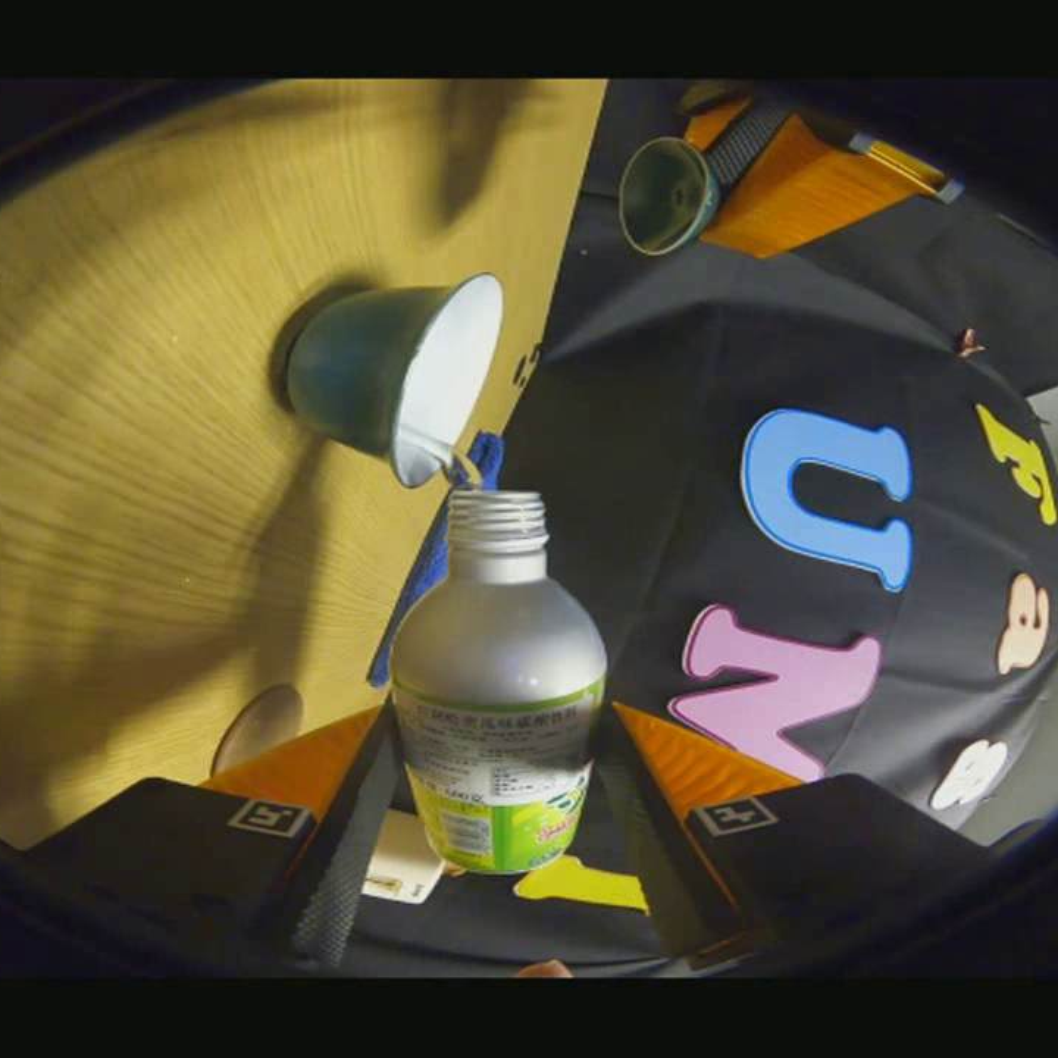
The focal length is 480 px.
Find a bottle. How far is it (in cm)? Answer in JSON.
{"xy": [498, 651], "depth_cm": 11.4}
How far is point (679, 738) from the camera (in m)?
0.12
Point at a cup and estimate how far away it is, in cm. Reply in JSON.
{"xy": [394, 350], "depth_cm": 9.9}
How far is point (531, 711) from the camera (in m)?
0.11
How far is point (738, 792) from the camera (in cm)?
8.7
